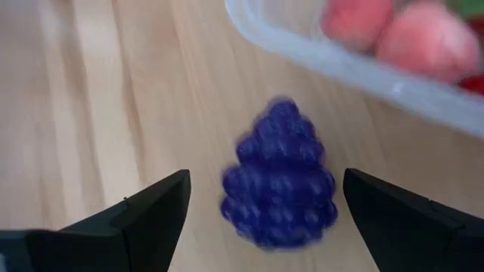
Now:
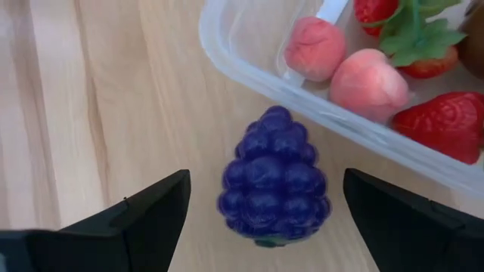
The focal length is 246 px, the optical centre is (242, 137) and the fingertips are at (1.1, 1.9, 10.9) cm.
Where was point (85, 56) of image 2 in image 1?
[122, 47]
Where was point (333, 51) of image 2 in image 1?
[378, 12]
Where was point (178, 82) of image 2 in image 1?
[208, 64]
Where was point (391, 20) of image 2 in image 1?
out of view
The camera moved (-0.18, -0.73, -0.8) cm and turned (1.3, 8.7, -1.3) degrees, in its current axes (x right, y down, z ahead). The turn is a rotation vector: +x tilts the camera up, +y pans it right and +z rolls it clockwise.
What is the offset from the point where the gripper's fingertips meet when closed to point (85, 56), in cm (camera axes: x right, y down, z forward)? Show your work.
Match in image 1: (122, 47)
Lens distortion: small
With the camera's turn undone = (122, 47) rotated by (-1.3, -8.7, 1.3) degrees = (75, 42)
Parallax in y = 42 − 56 = -14 px
Pixels from centre = 42 − 137 = -95 px
Depth = (focal length × move down − pixels from centre × move ahead) ÷ parallax = (246 × (-0.73) − (-95) × (-0.8)) ÷ (-14) = (-179.58 − 76) ÷ (-14) = -255.58 ÷ (-14) = 18.3 cm
Right of the camera = (x − centre x) × depth ÷ focal length = (85 − 242) × 18.3 ÷ 246 = -11.7 cm
Down from the camera = (y − centre y) × depth ÷ focal length = (56 − 137) × 18.3 ÷ 246 = -6.0 cm
Offset = (right, down, depth) − fingertips = (-11.7, -6.0, 18.3) − (1.1, 1.9, 10.9) = (-12.8, -7.9, 7.4) cm
If I closed now, would that point be between the fingertips? no
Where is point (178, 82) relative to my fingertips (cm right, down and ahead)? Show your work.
Match in image 1: (208, 64)
Lens distortion: small
With the camera's turn undone = (208, 64) rotated by (-1.3, -8.7, 1.3) degrees = (171, 67)
Parallax in y = 67 − 82 = -15 px
Pixels from centre = 67 − 137 = -70 px
Depth = (focal length × move down − pixels from centre × move ahead) ÷ parallax = (246 × (-0.73) − (-70) × (-0.8)) ÷ (-15) = (-179.58 − 56) ÷ (-15) = -235.58 ÷ (-15) = 15.7 cm
Right of the camera = (x − centre x) × depth ÷ focal length = (178 − 242) × 15.7 ÷ 246 = -4.1 cm
Down from the camera = (y − centre y) × depth ÷ focal length = (82 − 137) × 15.7 ÷ 246 = -3.5 cm
Offset = (right, down, depth) − fingertips = (-4.1, -3.5, 15.7) − (1.1, 1.9, 10.9) = (-5.2, -5.4, 4.8) cm
If I closed now, would that point be between the fingertips? no
